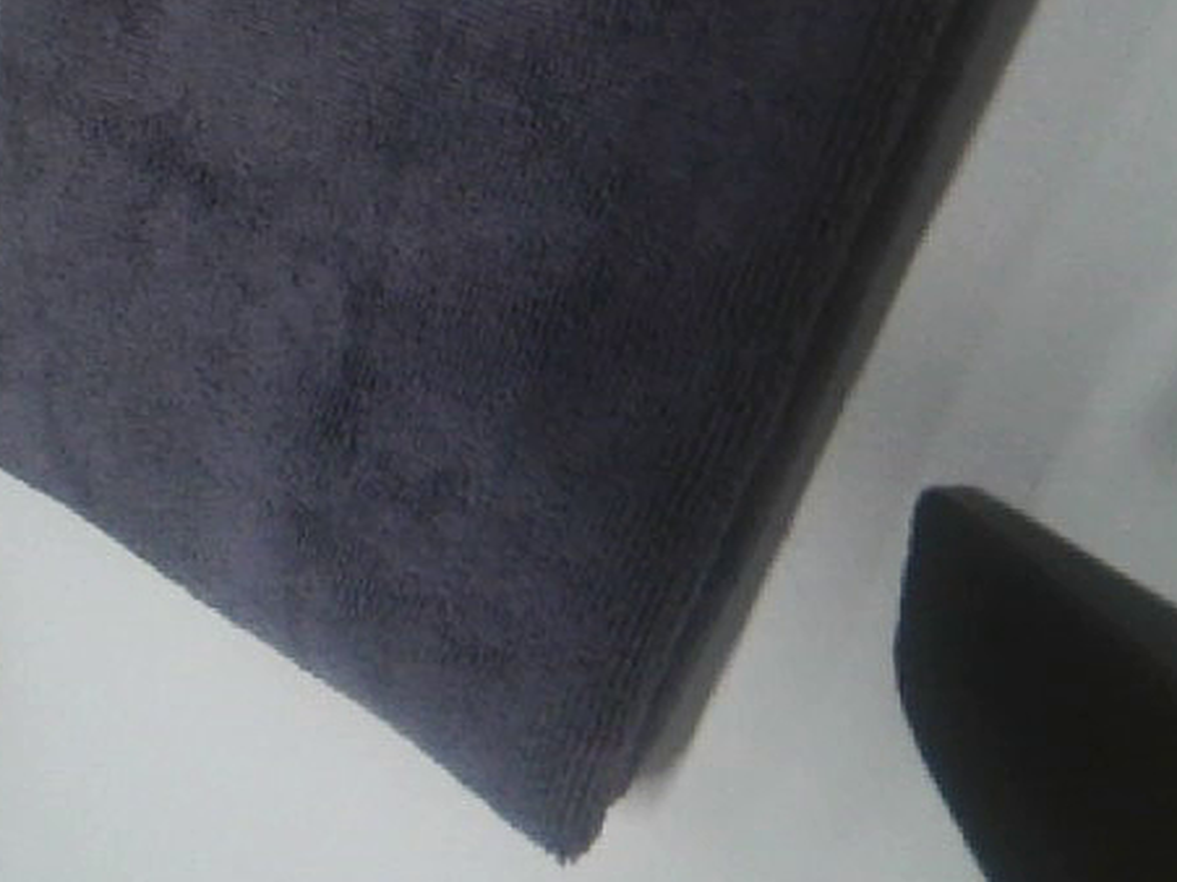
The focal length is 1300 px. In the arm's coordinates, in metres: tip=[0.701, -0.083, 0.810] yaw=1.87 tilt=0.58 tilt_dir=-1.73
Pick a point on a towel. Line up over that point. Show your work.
Towel: at (463, 35)
Going straight down, the gripper lands at: (627, 465)
Offset right in the picture ≈ -0.026 m
Offset up in the picture ≈ 0.056 m
Picture right, in the arm's axes = (cos(yaw), sin(yaw)) = (cos(1.87), sin(1.87)) = (-0.295, 0.956)
Picture up, in the arm's axes = (-sin(yaw), cos(yaw)) = (-0.956, -0.295)
Move = offset right × picture right + offset up × picture up = -0.026 × (-0.295, 0.956) + 0.056 × (-0.956, -0.295) = (-0.046, -0.041) m
New position = tip + move = (0.701, -0.083) + (-0.046, -0.041) = (0.655, -0.124) m
Distance to move = √((-0.046)² + (-0.041)²) = 0.062 m
Lined up before moving (within 0.02 m)? 0.062 ≥ 0.02, so no
